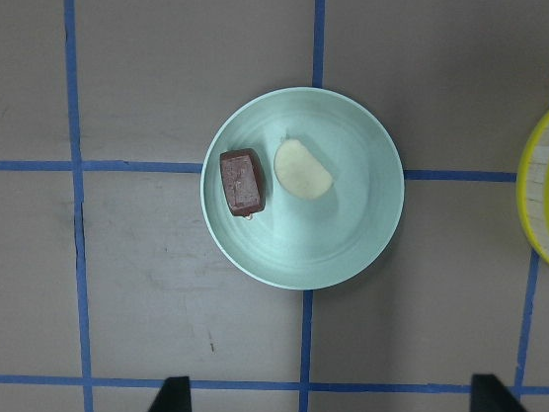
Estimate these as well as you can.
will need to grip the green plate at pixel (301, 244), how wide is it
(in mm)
198 mm
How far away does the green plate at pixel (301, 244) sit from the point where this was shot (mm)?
479 mm
